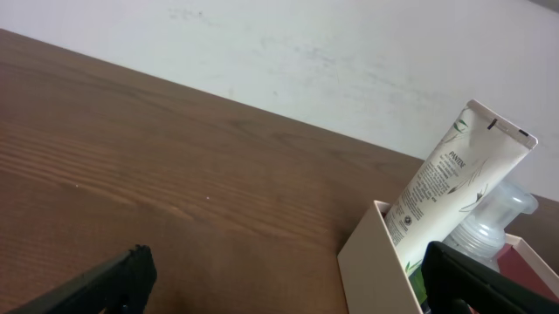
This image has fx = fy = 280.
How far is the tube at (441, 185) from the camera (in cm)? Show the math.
Real size ~ 12.6 cm
Edge pixels: (391, 237), (506, 119)
Apparent size = sqrt((506 - 391)**2 + (237 - 119)**2) = 165 px
Distance from the camera = focal length * real size / apparent size = 280 * 12.6 / 165 = 21.4 cm
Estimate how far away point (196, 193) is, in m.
0.35
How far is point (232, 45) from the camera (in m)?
0.56
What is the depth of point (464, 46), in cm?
54.7
